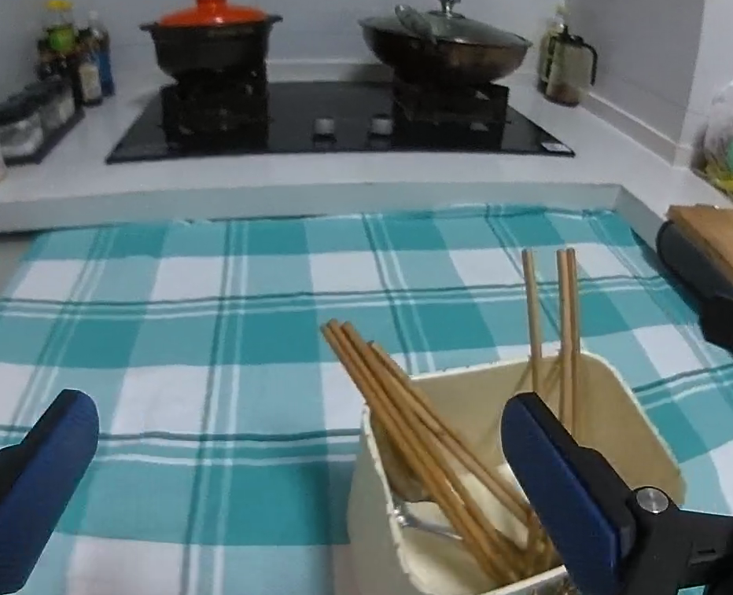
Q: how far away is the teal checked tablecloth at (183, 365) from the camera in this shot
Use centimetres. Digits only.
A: 40.9
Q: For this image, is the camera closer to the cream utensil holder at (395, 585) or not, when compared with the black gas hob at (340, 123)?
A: Yes
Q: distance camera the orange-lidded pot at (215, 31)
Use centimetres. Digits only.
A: 64.9
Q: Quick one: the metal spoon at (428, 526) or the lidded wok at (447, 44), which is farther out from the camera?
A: lidded wok
